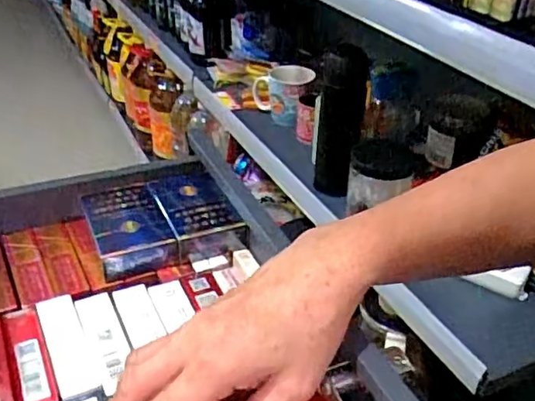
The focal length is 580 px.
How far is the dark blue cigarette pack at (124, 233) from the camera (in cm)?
44.7
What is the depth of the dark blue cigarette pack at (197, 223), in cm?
46.1
